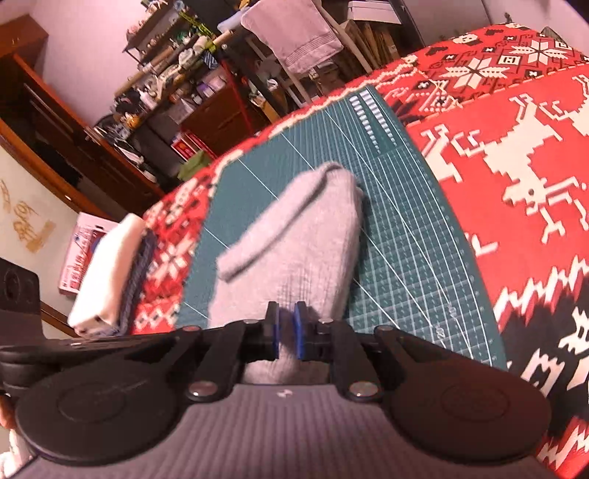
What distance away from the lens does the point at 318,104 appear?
0.414m

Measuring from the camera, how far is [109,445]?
31 mm

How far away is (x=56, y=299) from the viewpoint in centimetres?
114.2

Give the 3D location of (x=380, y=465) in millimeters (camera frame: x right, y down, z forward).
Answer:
(16, 38, 32)

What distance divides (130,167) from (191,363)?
7.188 ft

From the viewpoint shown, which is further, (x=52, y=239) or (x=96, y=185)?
(x=96, y=185)

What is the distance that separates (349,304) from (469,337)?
84 millimetres

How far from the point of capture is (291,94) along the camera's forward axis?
1.702m

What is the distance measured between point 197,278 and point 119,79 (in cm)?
230.3

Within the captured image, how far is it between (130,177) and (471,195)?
7.846 feet

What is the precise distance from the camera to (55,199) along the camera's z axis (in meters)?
1.312

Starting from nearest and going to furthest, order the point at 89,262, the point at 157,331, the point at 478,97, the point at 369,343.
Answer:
1. the point at 369,343
2. the point at 478,97
3. the point at 157,331
4. the point at 89,262

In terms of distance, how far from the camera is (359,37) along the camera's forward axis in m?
1.082

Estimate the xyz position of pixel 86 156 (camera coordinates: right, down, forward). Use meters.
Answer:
(-1.960, -0.862, 2.112)

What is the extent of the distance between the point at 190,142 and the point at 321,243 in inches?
80.14

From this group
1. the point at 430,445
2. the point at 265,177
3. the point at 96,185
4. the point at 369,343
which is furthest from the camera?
the point at 96,185

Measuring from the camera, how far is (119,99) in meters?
1.655

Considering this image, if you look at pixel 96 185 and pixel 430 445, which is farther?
pixel 96 185

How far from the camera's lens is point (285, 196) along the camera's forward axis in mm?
223

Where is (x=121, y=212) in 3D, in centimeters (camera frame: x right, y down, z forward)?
(-185.6, -35.0, 274.5)

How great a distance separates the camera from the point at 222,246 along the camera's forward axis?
0.324 meters

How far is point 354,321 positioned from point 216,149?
1.925m

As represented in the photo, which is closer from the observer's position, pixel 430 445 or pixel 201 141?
pixel 430 445
